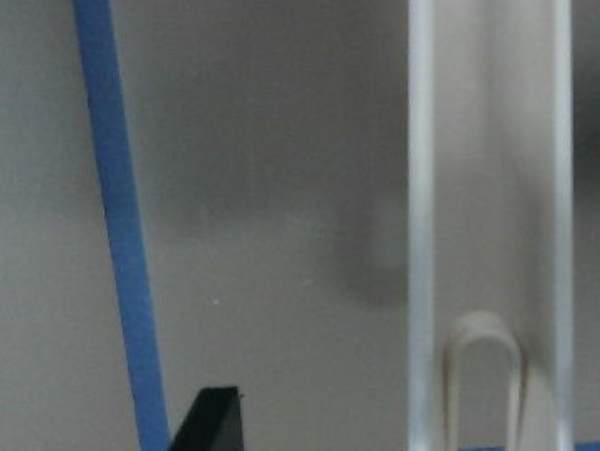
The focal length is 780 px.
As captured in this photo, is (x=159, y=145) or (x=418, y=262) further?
(x=159, y=145)

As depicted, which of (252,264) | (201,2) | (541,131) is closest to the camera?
(541,131)

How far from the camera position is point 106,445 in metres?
0.26

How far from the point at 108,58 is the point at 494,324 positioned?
132mm

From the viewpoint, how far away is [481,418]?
9.56 inches

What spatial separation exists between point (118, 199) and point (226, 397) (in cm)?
10.5

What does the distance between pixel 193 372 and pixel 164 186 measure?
0.06 meters

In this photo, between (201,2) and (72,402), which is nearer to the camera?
(201,2)

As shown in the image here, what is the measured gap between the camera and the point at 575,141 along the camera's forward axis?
0.21 metres

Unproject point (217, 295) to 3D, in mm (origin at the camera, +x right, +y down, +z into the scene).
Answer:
(-24, 21, 239)

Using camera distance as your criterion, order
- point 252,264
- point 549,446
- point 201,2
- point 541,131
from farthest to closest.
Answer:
point 252,264 → point 201,2 → point 541,131 → point 549,446

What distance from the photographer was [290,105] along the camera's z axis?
220 millimetres

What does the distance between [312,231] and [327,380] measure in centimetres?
4.9

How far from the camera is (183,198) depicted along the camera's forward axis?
9.11 inches

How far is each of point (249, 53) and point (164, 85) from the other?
0.03 m

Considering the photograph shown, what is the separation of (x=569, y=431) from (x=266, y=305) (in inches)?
4.42

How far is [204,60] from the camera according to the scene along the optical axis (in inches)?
8.63

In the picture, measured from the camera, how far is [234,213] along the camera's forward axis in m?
0.23

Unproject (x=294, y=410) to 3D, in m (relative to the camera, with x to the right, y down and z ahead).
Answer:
(-0.002, 0.058, 0.248)

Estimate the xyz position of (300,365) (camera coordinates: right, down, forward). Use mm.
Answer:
(0, 43, 243)

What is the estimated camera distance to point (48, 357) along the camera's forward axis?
0.25 m

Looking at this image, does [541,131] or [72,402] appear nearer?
[541,131]

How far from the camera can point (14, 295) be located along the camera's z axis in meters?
0.24
